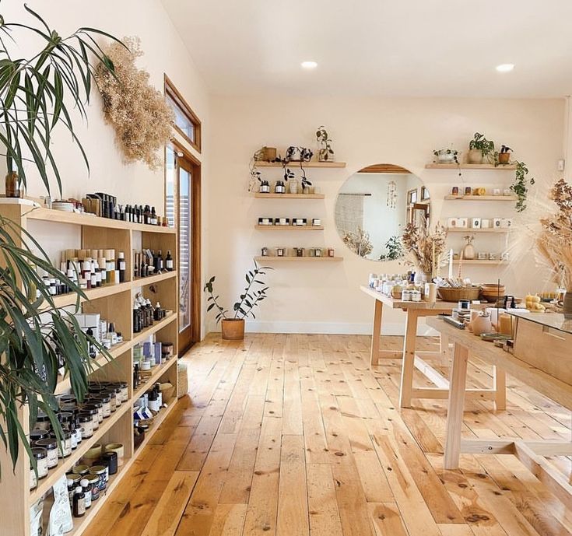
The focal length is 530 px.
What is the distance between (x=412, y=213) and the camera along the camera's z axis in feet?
21.2

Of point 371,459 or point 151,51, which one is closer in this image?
point 371,459

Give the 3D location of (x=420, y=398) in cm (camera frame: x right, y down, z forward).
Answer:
(94, 91, 366)

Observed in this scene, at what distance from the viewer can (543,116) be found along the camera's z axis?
6.31m

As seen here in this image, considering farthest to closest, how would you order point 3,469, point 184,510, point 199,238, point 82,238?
point 199,238 > point 82,238 > point 184,510 > point 3,469

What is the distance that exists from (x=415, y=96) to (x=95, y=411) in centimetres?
540

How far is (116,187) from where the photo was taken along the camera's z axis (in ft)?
10.1

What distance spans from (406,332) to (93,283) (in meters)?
2.28

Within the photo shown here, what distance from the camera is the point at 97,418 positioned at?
222 cm

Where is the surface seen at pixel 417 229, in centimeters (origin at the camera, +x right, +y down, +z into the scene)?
(106, -31, 424)

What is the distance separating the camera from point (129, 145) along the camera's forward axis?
316cm

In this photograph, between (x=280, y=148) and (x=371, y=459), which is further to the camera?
(x=280, y=148)

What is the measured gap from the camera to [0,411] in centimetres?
109

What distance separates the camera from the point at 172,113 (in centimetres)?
350

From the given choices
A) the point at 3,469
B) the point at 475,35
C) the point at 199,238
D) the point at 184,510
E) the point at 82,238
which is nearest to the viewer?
the point at 3,469

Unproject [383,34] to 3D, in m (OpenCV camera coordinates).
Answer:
(0.82, -1.97, 4.44)

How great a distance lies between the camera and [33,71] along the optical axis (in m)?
1.14

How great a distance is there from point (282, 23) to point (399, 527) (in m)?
3.73

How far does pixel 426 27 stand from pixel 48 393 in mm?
4204

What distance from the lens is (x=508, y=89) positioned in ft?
19.5

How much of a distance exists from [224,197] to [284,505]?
15.2 ft

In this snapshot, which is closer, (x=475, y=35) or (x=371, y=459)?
(x=371, y=459)

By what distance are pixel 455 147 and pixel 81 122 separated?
490cm
